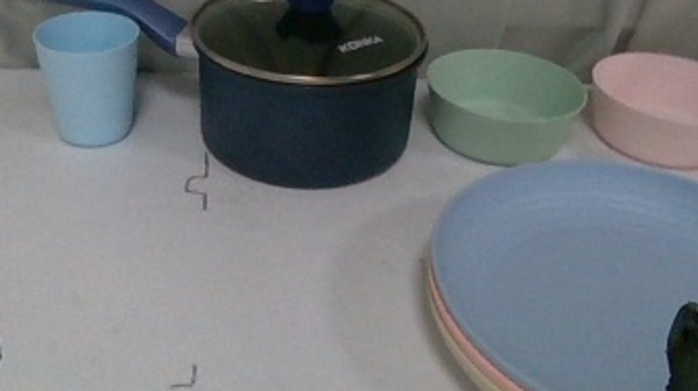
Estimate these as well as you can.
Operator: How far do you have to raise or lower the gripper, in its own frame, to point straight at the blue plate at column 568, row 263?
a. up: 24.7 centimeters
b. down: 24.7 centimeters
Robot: b. down: 24.7 centimeters
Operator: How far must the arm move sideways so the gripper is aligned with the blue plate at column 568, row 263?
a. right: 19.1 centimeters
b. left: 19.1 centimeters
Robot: a. right: 19.1 centimeters
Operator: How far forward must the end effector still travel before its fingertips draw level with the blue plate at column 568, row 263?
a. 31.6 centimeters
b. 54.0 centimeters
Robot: a. 31.6 centimeters
